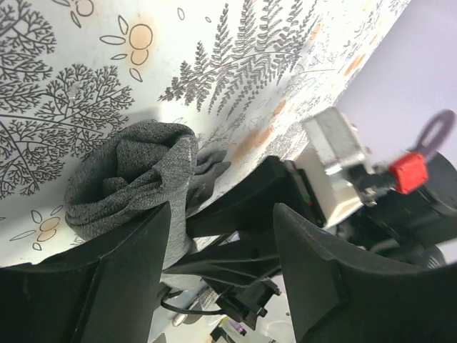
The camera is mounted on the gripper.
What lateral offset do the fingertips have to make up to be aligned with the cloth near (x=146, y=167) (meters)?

From here, 0.04 meters left.

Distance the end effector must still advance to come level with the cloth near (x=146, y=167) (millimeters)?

6 millimeters or so.

